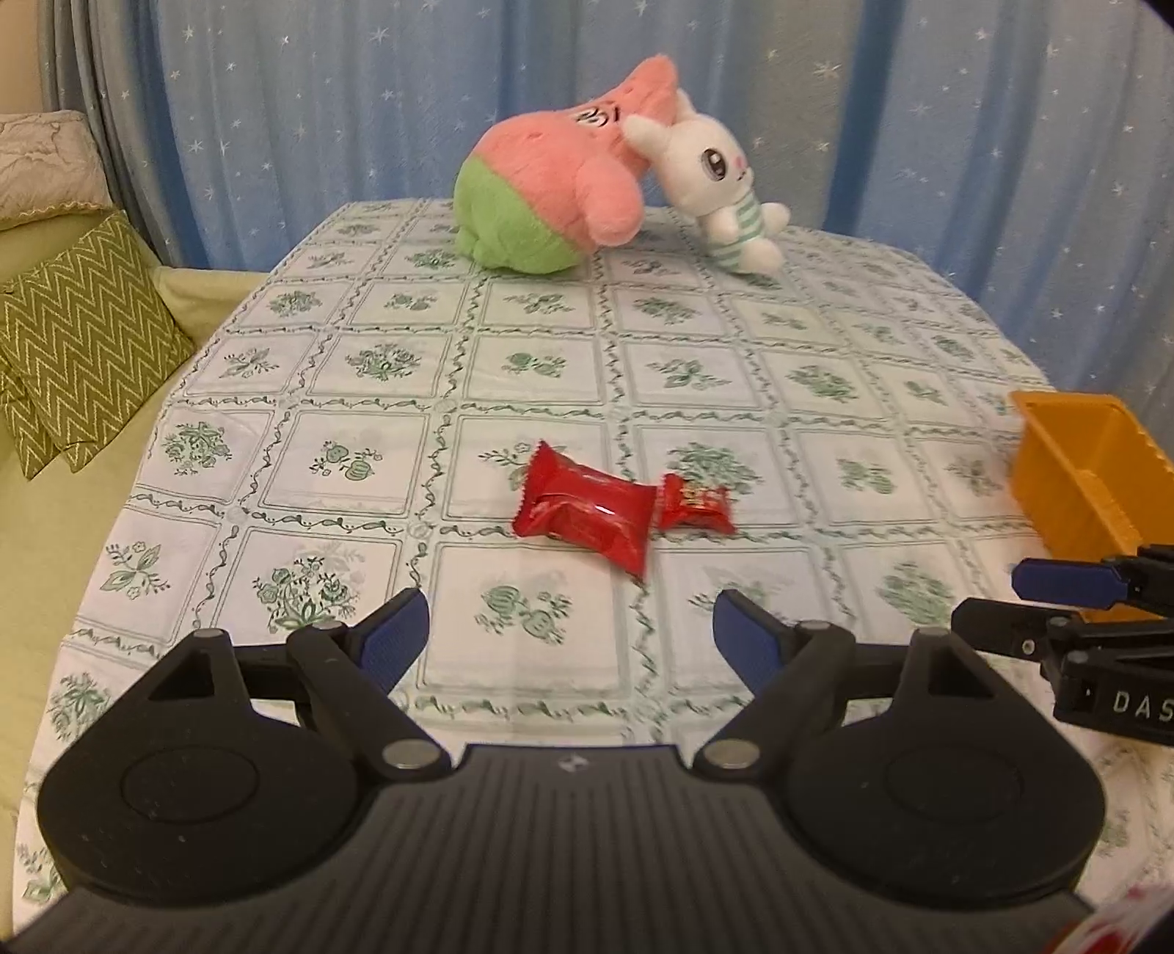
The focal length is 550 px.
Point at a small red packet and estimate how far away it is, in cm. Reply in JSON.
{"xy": [696, 503], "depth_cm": 26.0}
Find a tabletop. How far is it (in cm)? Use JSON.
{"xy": [366, 353], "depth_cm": 35.0}
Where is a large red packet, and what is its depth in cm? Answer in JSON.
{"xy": [582, 511], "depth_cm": 23.9}
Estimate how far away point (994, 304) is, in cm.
69.7
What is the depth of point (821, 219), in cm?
63.7
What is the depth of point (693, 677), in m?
0.212
